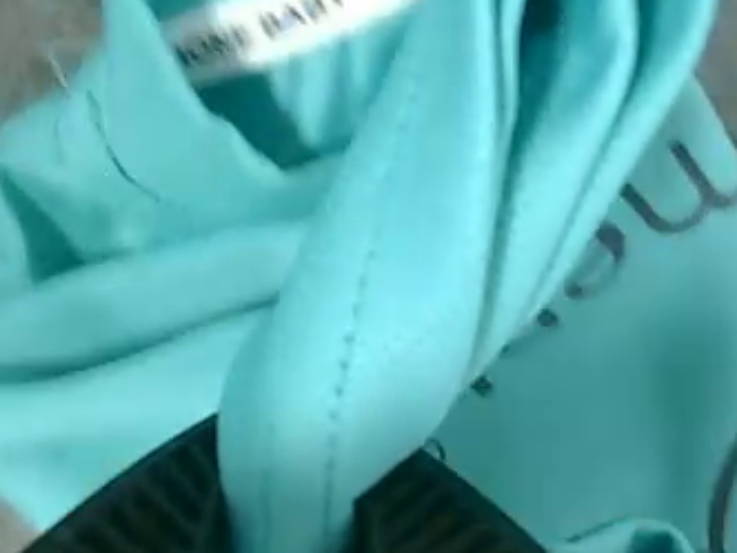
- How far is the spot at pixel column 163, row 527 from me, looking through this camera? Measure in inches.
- Around 4.1 in.
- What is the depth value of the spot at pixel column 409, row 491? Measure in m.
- Around 0.112 m.
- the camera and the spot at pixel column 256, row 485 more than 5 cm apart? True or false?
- True.
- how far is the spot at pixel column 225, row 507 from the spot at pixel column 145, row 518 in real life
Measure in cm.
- Around 1.2 cm.
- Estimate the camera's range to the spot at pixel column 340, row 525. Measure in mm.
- Around 115 mm.
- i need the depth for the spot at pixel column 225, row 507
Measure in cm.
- Around 11.4 cm.
